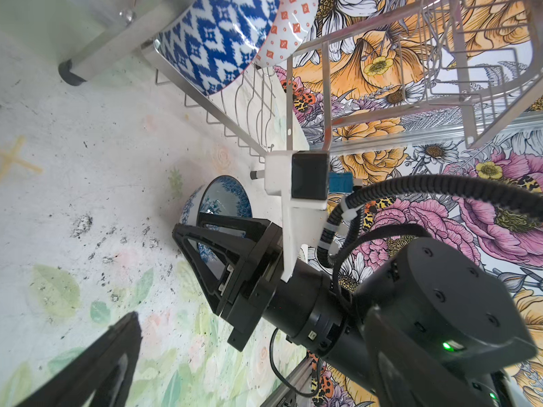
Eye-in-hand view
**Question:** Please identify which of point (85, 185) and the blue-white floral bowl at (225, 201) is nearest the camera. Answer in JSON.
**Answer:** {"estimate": "point (85, 185)"}

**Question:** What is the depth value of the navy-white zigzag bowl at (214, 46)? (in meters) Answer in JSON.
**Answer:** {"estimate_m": 0.153}

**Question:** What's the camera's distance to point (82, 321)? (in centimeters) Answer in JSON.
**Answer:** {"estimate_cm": 16.8}

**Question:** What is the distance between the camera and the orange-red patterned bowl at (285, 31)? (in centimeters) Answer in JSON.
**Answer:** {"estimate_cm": 28.9}

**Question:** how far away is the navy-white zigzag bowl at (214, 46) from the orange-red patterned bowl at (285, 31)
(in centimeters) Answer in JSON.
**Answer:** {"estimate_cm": 18.1}

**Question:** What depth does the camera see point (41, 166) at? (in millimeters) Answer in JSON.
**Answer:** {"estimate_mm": 146}

